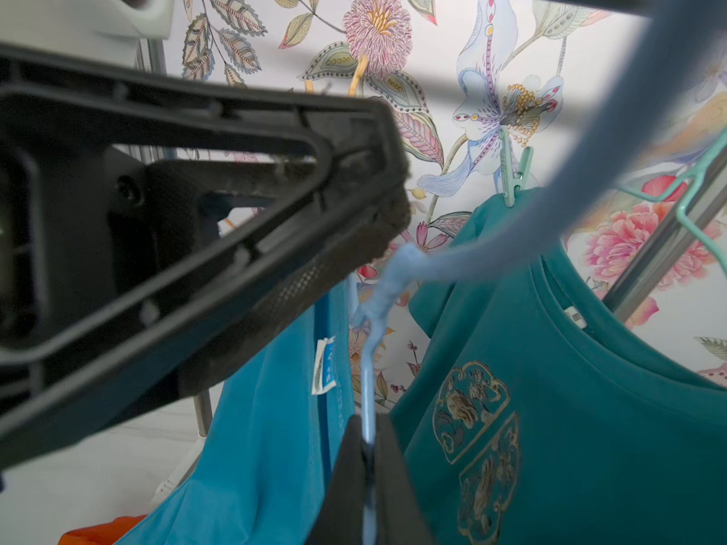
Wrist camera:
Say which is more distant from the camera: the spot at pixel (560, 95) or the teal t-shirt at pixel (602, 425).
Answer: the spot at pixel (560, 95)
